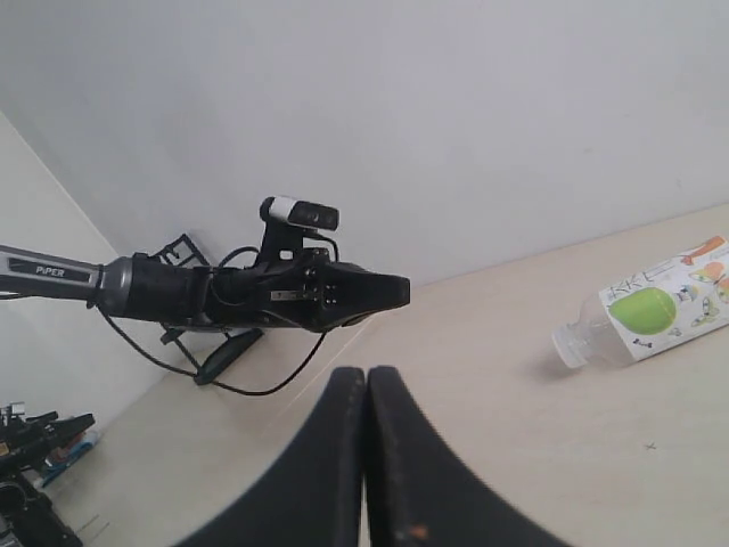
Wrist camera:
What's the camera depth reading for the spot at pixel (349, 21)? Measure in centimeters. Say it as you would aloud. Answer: eighty-five centimetres
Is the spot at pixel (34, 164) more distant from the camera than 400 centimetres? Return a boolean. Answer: false
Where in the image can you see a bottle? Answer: (652, 310)
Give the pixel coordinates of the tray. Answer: not in view
